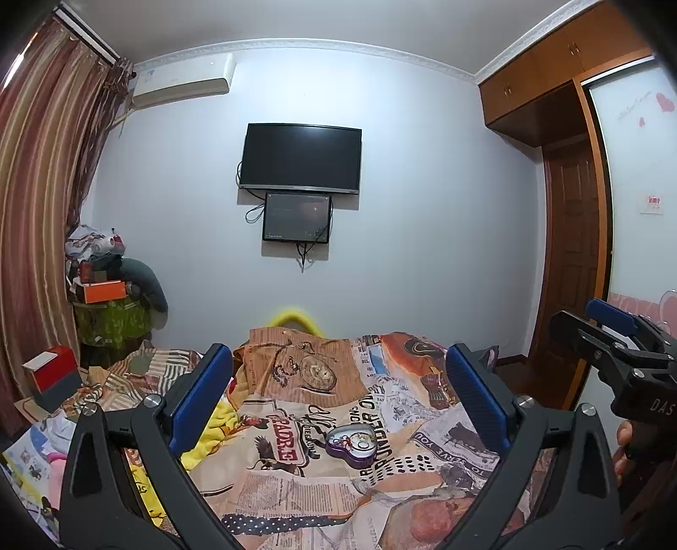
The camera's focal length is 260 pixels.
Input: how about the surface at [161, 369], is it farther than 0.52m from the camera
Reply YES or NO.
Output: YES
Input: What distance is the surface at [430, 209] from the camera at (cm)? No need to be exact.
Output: Looks like 164cm.
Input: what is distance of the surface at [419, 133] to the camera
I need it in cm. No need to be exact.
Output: Looks like 157cm.
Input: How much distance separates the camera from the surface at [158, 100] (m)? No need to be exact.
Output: Depth: 1.26m.
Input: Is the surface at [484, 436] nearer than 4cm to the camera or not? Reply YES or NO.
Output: NO
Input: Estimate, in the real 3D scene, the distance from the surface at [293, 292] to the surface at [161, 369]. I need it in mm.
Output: About 920mm.
